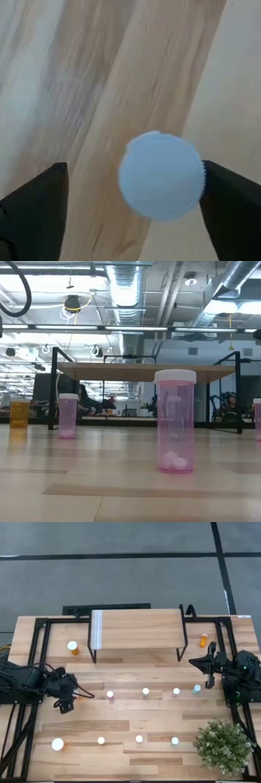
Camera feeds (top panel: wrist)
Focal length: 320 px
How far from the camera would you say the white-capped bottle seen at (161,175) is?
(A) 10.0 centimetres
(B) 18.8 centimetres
A
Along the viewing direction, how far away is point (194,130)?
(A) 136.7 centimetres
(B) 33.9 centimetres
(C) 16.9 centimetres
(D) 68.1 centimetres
C
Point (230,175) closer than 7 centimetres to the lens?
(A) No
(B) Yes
A
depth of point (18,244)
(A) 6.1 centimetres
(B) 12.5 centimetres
A
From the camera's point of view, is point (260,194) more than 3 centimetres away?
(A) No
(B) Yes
B
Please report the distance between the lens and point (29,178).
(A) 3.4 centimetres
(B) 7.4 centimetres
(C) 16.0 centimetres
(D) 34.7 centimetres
C
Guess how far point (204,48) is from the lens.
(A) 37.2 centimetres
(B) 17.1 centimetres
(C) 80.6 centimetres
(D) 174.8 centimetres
B
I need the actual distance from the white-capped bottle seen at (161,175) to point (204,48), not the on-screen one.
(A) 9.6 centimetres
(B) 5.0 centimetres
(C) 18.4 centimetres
A
